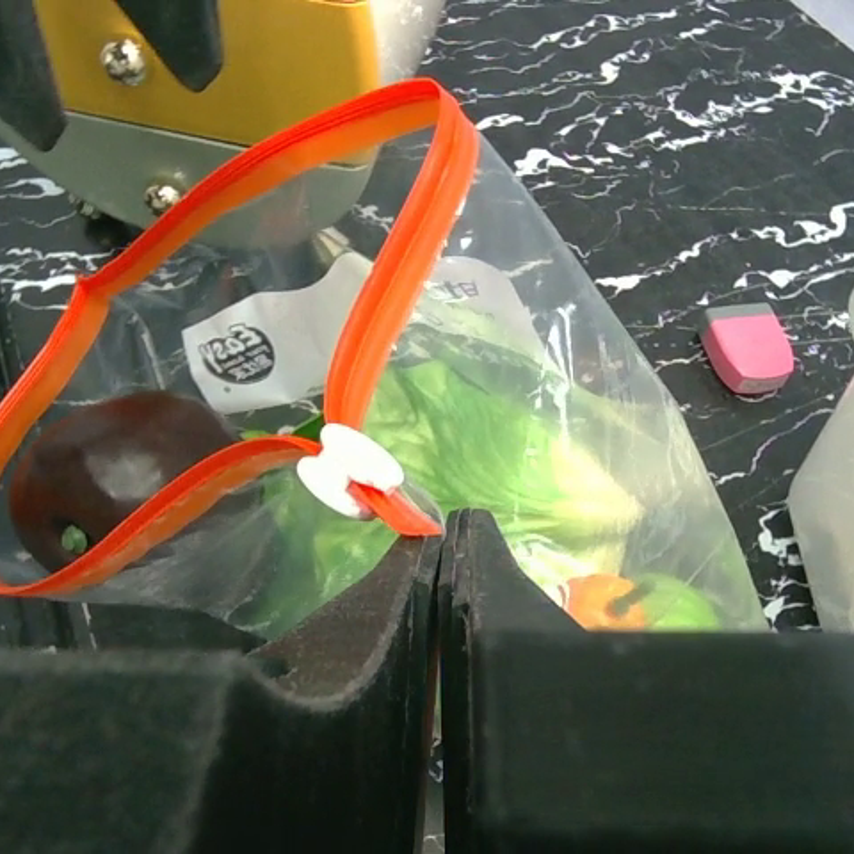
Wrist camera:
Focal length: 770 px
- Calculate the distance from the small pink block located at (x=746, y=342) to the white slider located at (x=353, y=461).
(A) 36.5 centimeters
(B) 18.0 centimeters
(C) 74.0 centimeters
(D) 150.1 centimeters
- (A)
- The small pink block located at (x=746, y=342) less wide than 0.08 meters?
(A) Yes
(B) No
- (A)
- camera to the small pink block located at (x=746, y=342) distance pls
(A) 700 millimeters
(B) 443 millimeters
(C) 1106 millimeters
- (B)
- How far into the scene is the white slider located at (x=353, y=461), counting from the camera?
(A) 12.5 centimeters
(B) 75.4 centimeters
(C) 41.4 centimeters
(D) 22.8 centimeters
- (A)
